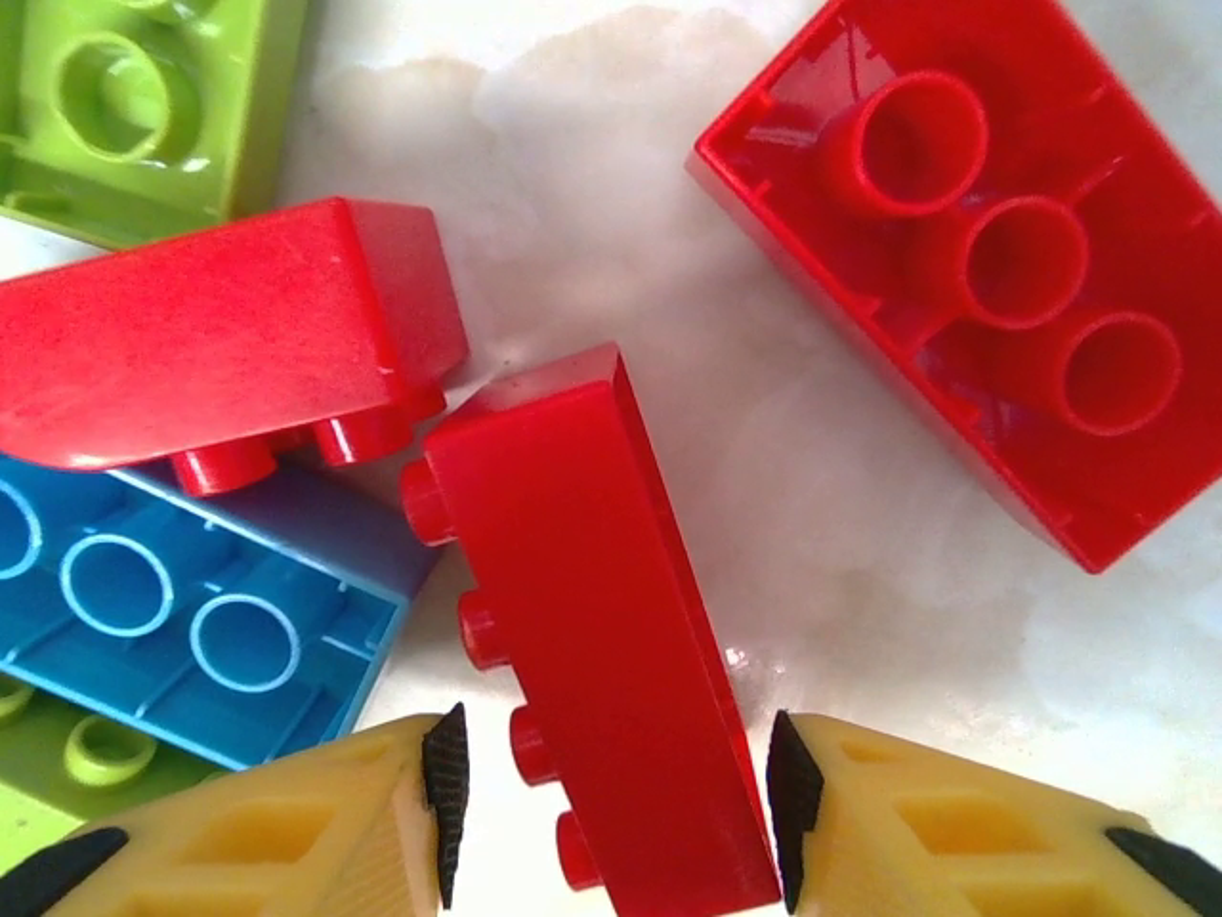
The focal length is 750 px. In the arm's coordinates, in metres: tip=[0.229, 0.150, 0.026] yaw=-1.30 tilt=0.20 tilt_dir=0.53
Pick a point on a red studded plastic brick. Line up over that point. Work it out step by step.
Red studded plastic brick: at (611, 650)
Spot straight below the gripper: (616, 750)
Offset right in the picture ≈ 0.000 m
Offset up in the picture ≈ 0.021 m
Picture right, in the arm's axes = (cos(yaw), sin(yaw)) = (cos(-1.30), sin(-1.30)) = (0.267, -0.964)
Picture up, in the arm's axes = (-sin(yaw), cos(yaw)) = (0.964, 0.267)
Move = offset right × picture right + offset up × picture up = 0.000 × (0.267, -0.964) + 0.021 × (0.964, 0.267) = (0.020, 0.006) m
New position = tip + move = (0.229, 0.150) + (0.020, 0.006) = (0.249, 0.156) m
Length of the move = √(0.020² + 0.006²) = 0.021 m
Lined up before moving (within 0.02 m)? 0.021 ≥ 0.02, so no
